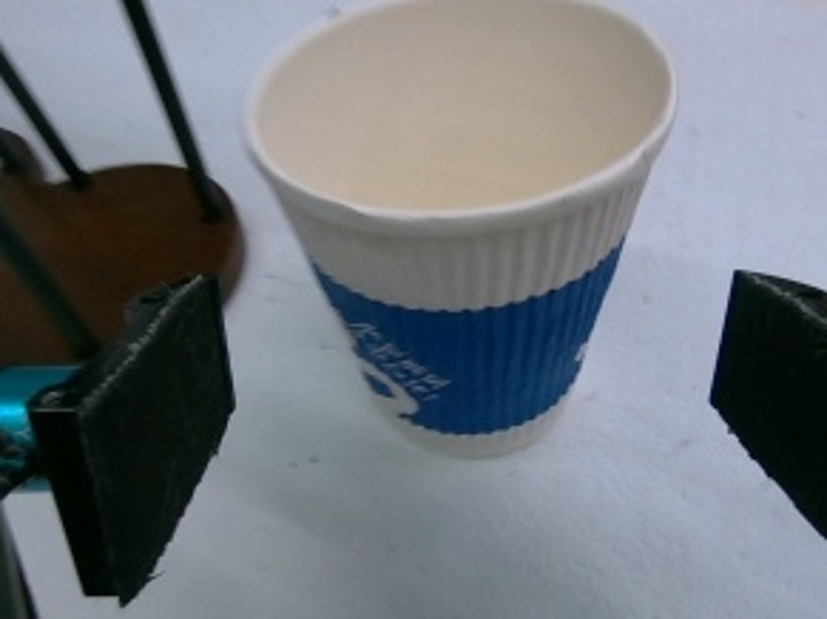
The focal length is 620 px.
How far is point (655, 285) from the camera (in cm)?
19.4
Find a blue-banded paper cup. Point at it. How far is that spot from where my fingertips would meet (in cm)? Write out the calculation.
Where the fingertips would meet: pixel (472, 376), depth ≈ 11.2 cm
Blue-banded paper cup: pixel (458, 120), depth ≈ 13.8 cm
Ahead = object depth - fingertip depth = 13.8 - 11.2 = 2.6 cm
Right of the fingertips ≈ -0.1 cm
Down from the fingertips ≈ -5.6 cm
Distance = sqrt(ahead^2 + right^2 + down^2) = sqrt(2.6^2 + (-0.1)^2 + (-5.6)^2) = 6.2 cm
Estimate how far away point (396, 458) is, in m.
0.163
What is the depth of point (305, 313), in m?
0.199
